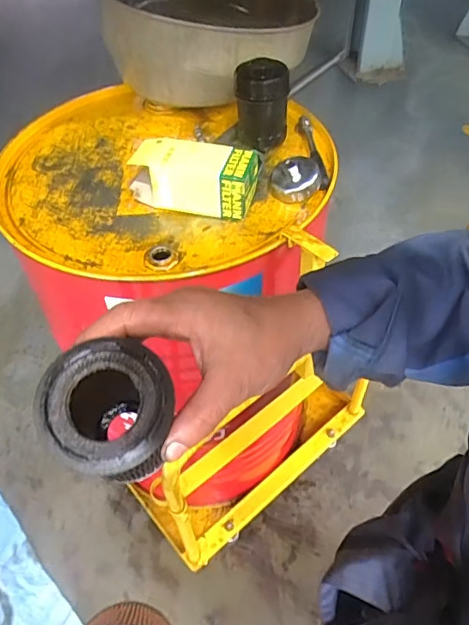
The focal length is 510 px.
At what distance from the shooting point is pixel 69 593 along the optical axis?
1.29 metres

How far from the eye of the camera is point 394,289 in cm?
34.7

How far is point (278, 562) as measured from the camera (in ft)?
4.37

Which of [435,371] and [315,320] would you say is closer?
[315,320]

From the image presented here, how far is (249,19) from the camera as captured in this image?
1082 millimetres

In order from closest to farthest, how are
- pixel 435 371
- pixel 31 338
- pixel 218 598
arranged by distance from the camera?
pixel 435 371, pixel 218 598, pixel 31 338

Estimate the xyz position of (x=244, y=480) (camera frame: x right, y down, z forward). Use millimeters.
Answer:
(26, 433, 1325)

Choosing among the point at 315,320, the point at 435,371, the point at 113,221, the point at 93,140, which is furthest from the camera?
the point at 93,140

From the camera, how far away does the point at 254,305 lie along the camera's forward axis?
0.33m

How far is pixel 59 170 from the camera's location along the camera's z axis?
84.8 cm

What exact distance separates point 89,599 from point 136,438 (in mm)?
1251

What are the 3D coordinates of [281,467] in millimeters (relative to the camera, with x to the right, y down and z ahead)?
(122, 402, 1330)

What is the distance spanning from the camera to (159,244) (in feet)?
2.36

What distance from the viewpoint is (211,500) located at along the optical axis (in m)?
1.31

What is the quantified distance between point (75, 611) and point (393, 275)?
1.29m

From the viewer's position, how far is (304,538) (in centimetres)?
134.9

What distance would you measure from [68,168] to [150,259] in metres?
0.28

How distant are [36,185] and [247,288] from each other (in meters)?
0.40

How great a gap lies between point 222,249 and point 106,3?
1.576ft

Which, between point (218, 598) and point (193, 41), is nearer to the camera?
point (193, 41)

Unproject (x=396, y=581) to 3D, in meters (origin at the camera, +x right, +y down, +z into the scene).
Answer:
(0.121, 0.201, 0.385)

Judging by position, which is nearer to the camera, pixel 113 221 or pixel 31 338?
pixel 113 221

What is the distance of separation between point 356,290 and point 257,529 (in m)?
1.16
